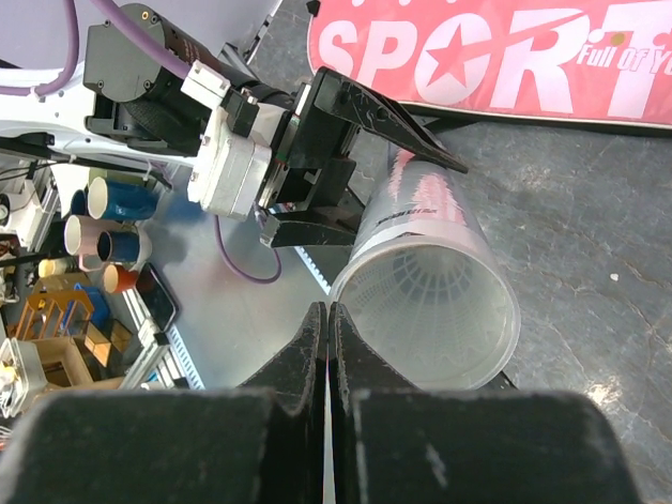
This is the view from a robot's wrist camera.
> Which of point column 477, row 150 and point column 415, row 326 is at the front, depth-wise?
point column 415, row 326
> Which of point column 292, row 60 and point column 550, row 32 is at the front, depth-wise?
point column 550, row 32
> Which of point column 254, row 35 and point column 640, row 252 is at the front, depth-wise?
point column 640, row 252
> Is it more than 82cm from the camera to point column 531, row 98? Answer yes or no.
no
> how far away is point column 292, row 60 from point column 531, row 98
In centimeters, please.
39.2
> If you measured straight from point column 254, row 35 to point column 550, row 32 with a ruler, what would you get? In centimeters, please.
51.9
